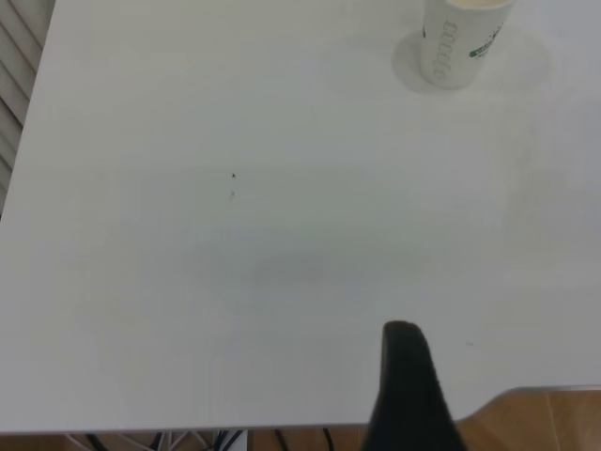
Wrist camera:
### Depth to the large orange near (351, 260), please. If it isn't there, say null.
null

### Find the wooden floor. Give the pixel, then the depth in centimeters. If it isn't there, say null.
(554, 424), 122.1 cm

